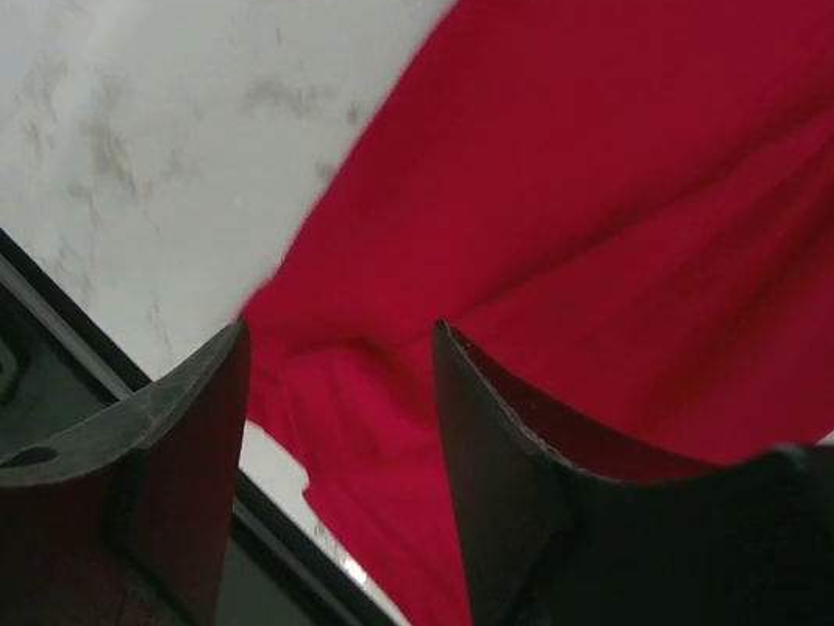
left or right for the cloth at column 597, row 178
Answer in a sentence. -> For alignment with the cloth at column 597, row 178, the direction of travel is right.
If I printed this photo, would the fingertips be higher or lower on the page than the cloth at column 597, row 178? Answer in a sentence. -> In the photo, the fingertips appear lower than the cloth at column 597, row 178.
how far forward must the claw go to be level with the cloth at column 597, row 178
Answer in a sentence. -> In the gripper's forward direction, the gap from the tips to the cloth at column 597, row 178 measures 73 millimeters.
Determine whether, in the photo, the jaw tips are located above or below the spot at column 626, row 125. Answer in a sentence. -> The jaw tips appear below the spot at column 626, row 125 in the photo.
